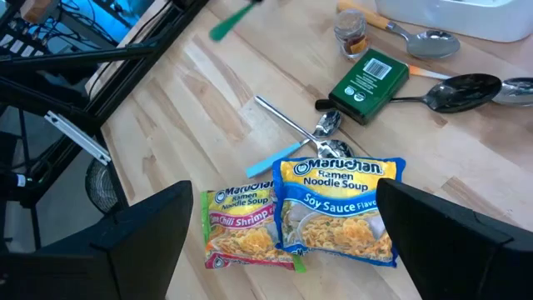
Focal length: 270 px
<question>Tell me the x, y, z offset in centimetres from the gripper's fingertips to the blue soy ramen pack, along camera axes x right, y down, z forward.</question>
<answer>(5.5, 5.3, 18.0)</answer>
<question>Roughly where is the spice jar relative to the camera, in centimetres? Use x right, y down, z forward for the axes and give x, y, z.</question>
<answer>(10.7, -15.8, 33.9)</answer>
